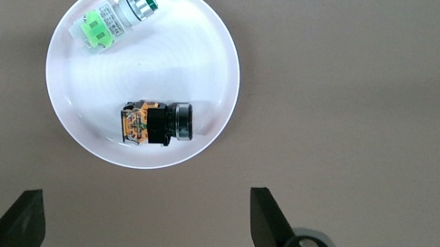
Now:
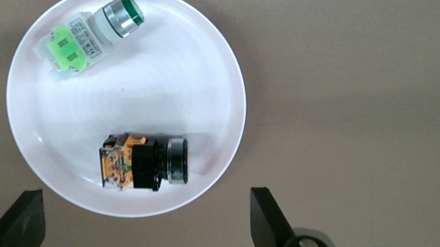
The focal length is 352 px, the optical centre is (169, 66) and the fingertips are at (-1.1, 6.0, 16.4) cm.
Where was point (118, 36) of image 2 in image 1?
[137, 19]
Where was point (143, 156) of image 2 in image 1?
[156, 117]
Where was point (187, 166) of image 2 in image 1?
[191, 126]
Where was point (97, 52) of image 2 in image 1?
[121, 31]
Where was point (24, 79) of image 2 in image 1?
[59, 54]
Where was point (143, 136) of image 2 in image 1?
[156, 102]
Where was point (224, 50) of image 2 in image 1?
[222, 32]
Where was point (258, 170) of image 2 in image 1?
[250, 133]
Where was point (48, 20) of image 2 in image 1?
[81, 6]
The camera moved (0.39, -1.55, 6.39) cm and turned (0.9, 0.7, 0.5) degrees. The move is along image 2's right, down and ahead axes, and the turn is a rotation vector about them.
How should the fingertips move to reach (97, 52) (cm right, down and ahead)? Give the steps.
In image 1: (121, 31)
Lens distortion: small
With the camera's turn undone = (121, 31) rotated by (-0.9, -0.7, -0.5) degrees = (116, 37)
Shift in x = 116 - 97 = 19 px
Pixels from centre = 116 - 169 = -53 px
Depth = (focal length × move right - pixels from centre × move ahead) / shift = (352 × 0.39 - (-53) × 6.39) / 19 = (137.28 - (-338.67)) / 19 = 475.95 / 19 = 25.1 cm
Right of the camera = (x - centre x) × depth / focal length = (97 - 169) × 25.1 / 352 = -5.1 cm
Down from the camera = (y - centre y) × depth / focal length = (52 - 66) × 25.1 / 352 = -1.0 cm
From the fingertips = (right, down, depth) - fingertips = (-5.1, -1.0, 25.1) - (-1.1, 6.0, 16.4) = (-4.0, -7.0, 8.7) cm
Between the fingers? no
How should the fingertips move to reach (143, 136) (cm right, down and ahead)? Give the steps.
In image 1: (156, 102)
Lens distortion: small
With the camera's turn undone = (156, 102) rotated by (-0.9, -0.7, -0.5) degrees = (152, 108)
Shift in y = 108 - 136 = -28 px
Pixels from centre = 108 - 66 = 42 px
Depth = (focal length × move down - pixels from centre × move ahead) / shift = (352 × (-1.55) - 42 × 6.39) / (-28) = (-545.6 - 268.38) / (-28) = -813.98 / (-28) = 29.1 cm
Right of the camera = (x - centre x) × depth / focal length = (143 - 169) × 29.1 / 352 = -2.1 cm
Down from the camera = (y - centre y) × depth / focal length = (136 - 66) × 29.1 / 352 = 5.8 cm
From the fingertips = (right, down, depth) - fingertips = (-2.1, 5.8, 29.1) - (-1.1, 6.0, 16.4) = (-1.0, -0.2, 12.7) cm
Between the fingers? no
